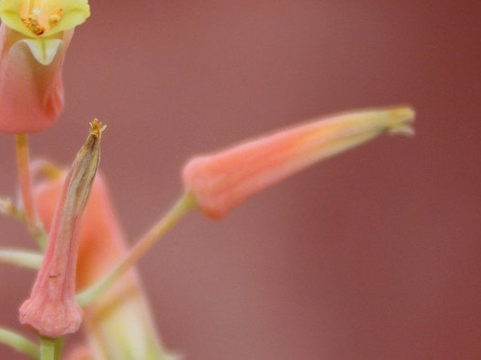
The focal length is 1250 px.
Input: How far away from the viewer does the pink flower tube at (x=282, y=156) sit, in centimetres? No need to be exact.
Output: 15 centimetres
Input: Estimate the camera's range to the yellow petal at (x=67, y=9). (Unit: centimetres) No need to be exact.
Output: 13 centimetres
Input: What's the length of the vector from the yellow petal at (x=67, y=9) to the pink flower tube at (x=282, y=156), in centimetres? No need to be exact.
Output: 4 centimetres
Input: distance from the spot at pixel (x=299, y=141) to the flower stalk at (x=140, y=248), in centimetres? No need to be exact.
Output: 2 centimetres
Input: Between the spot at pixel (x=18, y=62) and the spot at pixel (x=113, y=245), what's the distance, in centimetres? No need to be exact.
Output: 4 centimetres
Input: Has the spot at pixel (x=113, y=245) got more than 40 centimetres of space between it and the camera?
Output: no
